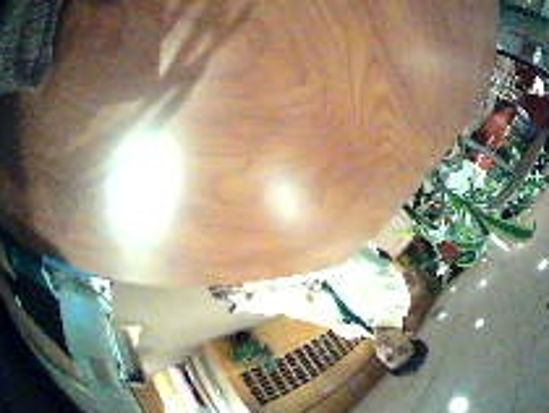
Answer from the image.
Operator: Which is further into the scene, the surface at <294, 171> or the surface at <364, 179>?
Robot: The surface at <364, 179>
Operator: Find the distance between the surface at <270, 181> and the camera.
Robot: 163 mm
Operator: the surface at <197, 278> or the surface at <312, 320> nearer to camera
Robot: The surface at <197, 278>
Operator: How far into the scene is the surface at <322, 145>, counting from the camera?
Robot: 154 mm
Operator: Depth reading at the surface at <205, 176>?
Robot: 135 mm
